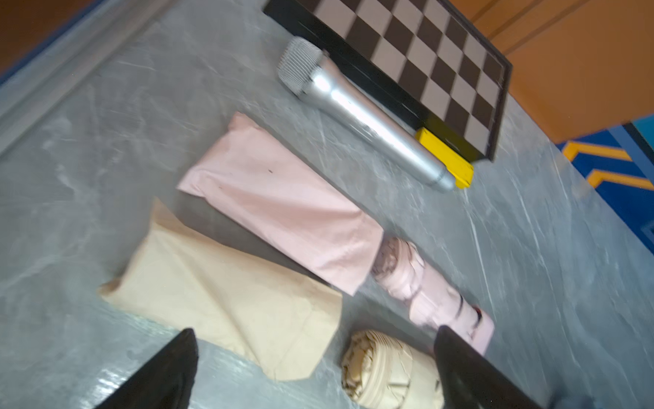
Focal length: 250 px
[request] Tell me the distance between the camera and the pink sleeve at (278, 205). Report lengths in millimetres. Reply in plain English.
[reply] Along the camera's viewing axis, the pink sleeve at (278, 205) is 224 mm out.
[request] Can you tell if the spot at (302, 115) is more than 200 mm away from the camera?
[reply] yep
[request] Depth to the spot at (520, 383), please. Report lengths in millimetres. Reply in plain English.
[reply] The camera sees the spot at (520, 383) at a depth of 338 mm.
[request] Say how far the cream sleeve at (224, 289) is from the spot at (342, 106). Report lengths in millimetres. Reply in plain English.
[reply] In the real scene, the cream sleeve at (224, 289) and the spot at (342, 106) are separated by 188 mm, point to point.
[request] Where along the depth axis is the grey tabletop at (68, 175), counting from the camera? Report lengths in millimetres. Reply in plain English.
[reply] The estimated depth of the grey tabletop at (68, 175) from the camera is 181 mm.
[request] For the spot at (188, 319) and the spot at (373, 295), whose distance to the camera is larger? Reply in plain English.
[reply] In this photo, of the spot at (188, 319) and the spot at (373, 295), the more distant one is the spot at (373, 295).
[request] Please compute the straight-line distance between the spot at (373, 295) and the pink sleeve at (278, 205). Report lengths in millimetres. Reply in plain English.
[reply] A string stretched from the spot at (373, 295) to the pink sleeve at (278, 205) would measure 139 mm.
